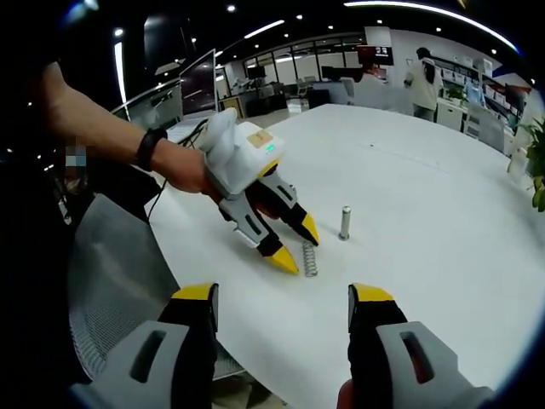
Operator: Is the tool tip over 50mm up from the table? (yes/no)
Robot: yes
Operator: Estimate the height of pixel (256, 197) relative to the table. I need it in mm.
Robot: It's 84mm up.
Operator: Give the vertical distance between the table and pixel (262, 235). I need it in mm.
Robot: Its height is 67mm.
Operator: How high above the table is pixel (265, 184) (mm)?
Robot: Its height is 103mm.
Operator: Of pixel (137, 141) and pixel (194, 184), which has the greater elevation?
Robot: Pixel (137, 141) is higher.
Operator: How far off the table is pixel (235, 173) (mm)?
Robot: Its height is 149mm.
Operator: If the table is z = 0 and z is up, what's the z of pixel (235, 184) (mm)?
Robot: It's 139mm up.
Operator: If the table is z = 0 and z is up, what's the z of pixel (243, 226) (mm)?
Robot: Its height is 84mm.
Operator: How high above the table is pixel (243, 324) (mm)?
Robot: Its height is 0mm.
